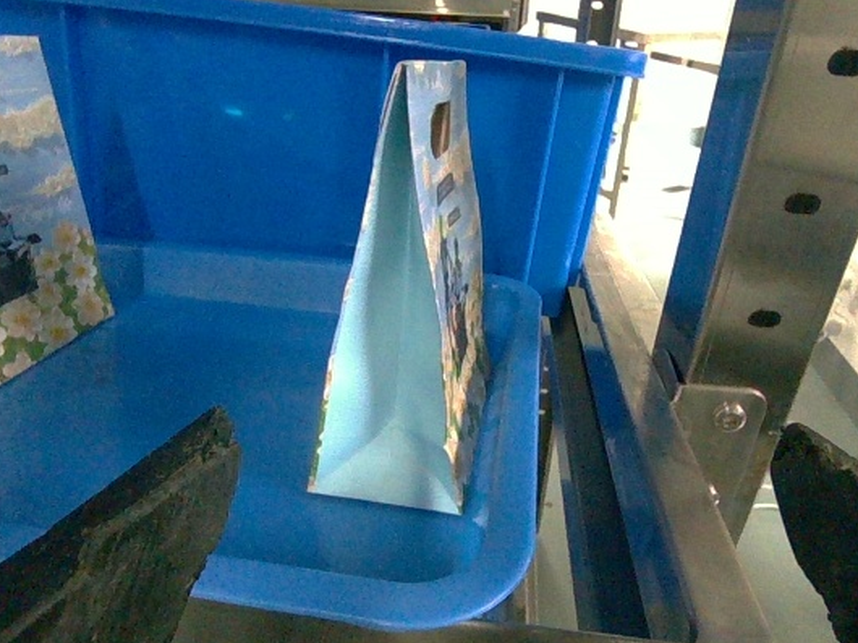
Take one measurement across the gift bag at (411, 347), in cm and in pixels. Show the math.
Physical size ~ 19.3 cm
Endpoints: (387, 502), (456, 62)
Apparent size = sqrt((456 - 387)**2 + (502 - 62)**2) = 445 px
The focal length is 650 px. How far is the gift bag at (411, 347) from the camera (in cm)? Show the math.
Distance from the camera = focal length * physical size / apparent size = 650 * 19.3 / 445 = 28.2 cm
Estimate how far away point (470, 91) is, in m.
0.38
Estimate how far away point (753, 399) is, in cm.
29.5
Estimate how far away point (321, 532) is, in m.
0.24
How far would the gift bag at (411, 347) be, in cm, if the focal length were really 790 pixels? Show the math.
Distance from the camera = focal length * physical size / apparent size = 790 * 19.3 / 445 = 34.3 cm
